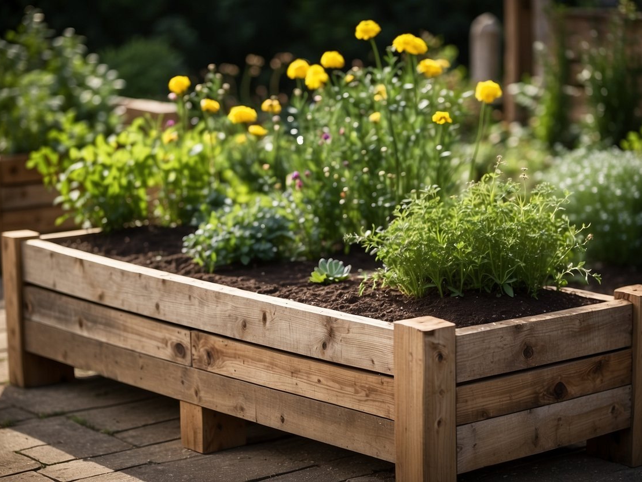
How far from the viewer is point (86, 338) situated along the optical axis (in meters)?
6.88

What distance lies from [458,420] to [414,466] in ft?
0.62

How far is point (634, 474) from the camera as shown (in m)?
5.47

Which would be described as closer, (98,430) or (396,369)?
(396,369)

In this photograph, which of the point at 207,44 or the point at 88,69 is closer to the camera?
the point at 88,69

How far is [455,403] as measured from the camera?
4.84m

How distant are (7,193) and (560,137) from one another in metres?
4.99

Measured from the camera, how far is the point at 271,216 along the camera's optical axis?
7.02 m

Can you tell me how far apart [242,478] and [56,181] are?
563cm

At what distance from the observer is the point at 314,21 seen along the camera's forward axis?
25.2 metres

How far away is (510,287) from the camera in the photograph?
5.56 m

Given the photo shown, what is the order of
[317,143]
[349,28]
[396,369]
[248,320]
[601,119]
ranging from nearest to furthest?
[396,369] → [248,320] → [317,143] → [601,119] → [349,28]

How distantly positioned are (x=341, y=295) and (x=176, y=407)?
4.40 feet

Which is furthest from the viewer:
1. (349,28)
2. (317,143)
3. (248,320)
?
(349,28)

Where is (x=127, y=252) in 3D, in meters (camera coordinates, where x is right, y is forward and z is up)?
(-0.83, 7.30, -0.05)

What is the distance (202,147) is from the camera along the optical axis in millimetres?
7898

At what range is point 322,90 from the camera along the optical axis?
7552 millimetres

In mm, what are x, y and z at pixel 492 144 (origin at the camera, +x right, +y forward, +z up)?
(1499, 14879, 843)

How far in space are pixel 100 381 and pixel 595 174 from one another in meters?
3.26

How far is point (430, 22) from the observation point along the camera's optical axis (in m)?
25.2

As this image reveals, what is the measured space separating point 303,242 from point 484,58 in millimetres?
10551

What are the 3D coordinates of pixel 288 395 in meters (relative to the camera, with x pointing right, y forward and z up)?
(-0.11, 5.52, -0.50)

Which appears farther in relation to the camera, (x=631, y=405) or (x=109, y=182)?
(x=109, y=182)
